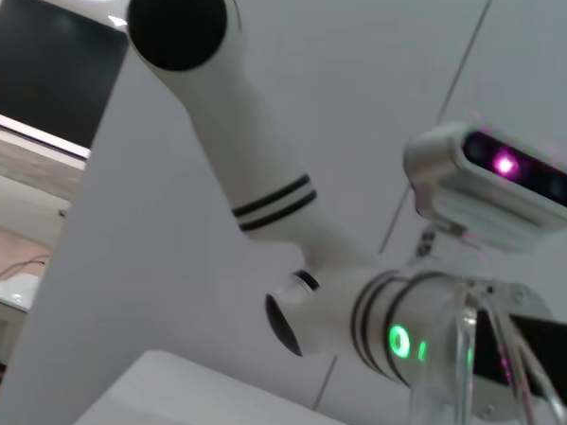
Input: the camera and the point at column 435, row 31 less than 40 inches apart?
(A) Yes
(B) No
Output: A
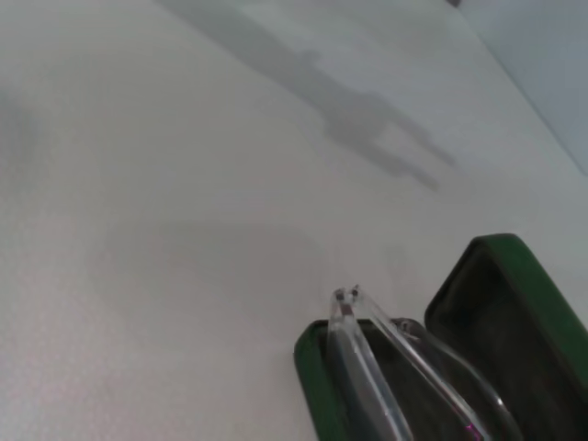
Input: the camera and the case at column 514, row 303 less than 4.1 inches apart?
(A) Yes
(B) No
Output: B
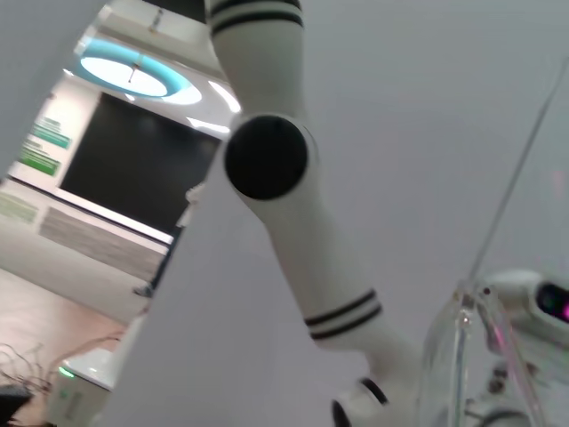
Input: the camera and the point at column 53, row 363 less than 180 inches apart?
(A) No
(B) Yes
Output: B
